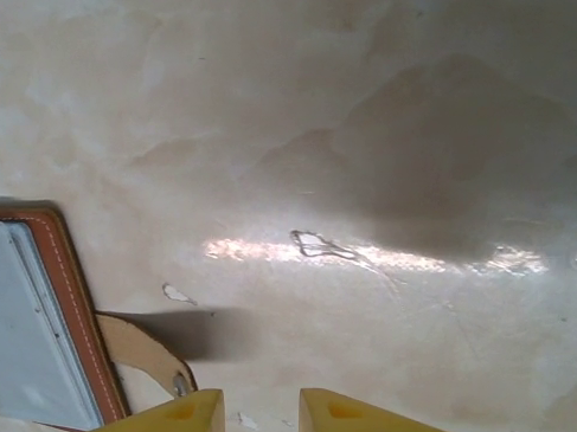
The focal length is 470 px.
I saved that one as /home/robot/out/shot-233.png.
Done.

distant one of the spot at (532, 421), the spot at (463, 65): the spot at (532, 421)
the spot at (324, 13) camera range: 10 cm
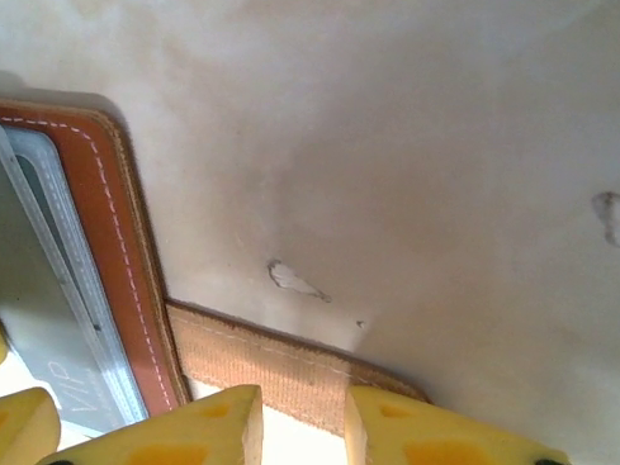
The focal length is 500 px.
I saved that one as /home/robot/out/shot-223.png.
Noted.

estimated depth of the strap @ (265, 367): 10 cm
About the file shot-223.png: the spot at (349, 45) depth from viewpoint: 6 cm
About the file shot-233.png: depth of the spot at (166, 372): 16 cm
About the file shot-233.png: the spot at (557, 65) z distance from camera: 9 cm
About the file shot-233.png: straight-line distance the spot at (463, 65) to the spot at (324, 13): 3 cm
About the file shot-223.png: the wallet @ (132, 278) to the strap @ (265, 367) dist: 3 cm
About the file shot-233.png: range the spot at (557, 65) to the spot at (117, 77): 10 cm
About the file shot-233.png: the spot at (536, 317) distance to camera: 11 cm
